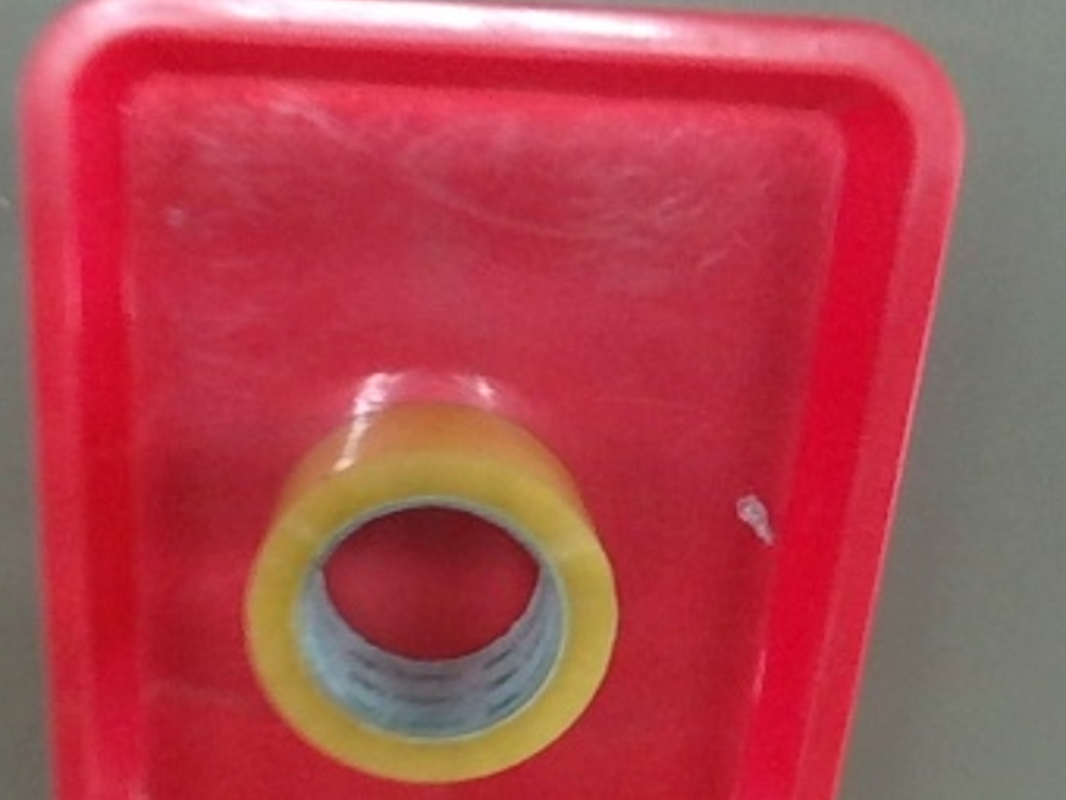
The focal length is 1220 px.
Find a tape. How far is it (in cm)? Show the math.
Pixel: (393, 713)
Edge pixels: (264, 537), (609, 652)
Size in the image = sqrt((609 - 264)^2 + (652 - 537)^2) = 364 px
Actual size: about 11.0 cm
Distance = focal length * actual size / size in the image = 1220 * 11.0 / 364 = 36.9 cm
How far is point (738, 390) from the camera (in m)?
0.390
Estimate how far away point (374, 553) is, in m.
0.414
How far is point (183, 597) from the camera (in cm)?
42.1
